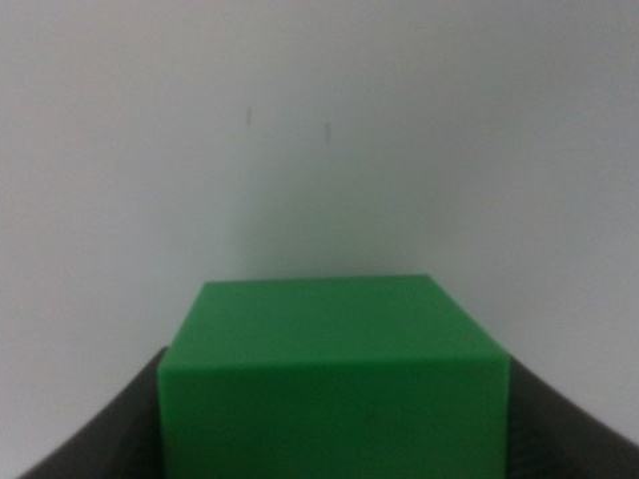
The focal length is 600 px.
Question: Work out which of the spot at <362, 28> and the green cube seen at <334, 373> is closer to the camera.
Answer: the green cube seen at <334, 373>

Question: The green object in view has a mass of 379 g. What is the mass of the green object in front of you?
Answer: 379 g

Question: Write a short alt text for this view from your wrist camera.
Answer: A green block held close to the camera between dark gripper fingers, over a plain pale grey surface.

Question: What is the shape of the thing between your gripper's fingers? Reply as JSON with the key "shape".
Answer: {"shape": "block"}

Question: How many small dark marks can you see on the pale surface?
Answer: Two marks

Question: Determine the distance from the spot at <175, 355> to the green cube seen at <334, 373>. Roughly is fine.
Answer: roughly 1 in

